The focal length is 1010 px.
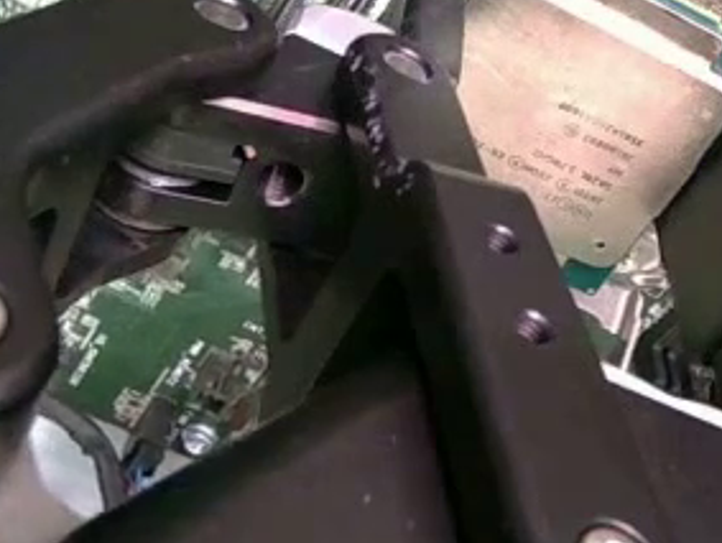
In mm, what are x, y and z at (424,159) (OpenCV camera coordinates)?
(6, -11, 95)

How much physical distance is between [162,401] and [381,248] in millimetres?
155

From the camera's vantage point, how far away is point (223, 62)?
10.1cm

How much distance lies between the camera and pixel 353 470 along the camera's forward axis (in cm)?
7.2

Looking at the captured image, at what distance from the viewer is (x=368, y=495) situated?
0.071 meters

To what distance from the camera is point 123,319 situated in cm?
22.6

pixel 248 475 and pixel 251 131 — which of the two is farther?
pixel 251 131

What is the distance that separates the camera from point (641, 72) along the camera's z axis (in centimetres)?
13.4

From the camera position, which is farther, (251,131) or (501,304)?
(251,131)

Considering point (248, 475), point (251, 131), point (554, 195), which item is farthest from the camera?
point (554, 195)

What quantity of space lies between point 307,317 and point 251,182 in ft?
0.050

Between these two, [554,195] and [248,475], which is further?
[554,195]

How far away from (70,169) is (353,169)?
29mm

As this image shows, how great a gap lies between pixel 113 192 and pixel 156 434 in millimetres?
140

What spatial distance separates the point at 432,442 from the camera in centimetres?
7.7

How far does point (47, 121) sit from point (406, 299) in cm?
3.3

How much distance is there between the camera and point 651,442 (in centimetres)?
8.6

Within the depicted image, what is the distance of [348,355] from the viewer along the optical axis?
0.098m

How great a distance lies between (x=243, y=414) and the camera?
0.783ft

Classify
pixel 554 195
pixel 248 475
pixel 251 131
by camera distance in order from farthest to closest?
1. pixel 554 195
2. pixel 251 131
3. pixel 248 475

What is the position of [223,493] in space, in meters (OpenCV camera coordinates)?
(-0.008, 0.014, 0.068)

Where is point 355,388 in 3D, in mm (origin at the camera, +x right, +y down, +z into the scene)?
(0, 9, 79)

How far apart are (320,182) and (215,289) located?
0.370 feet
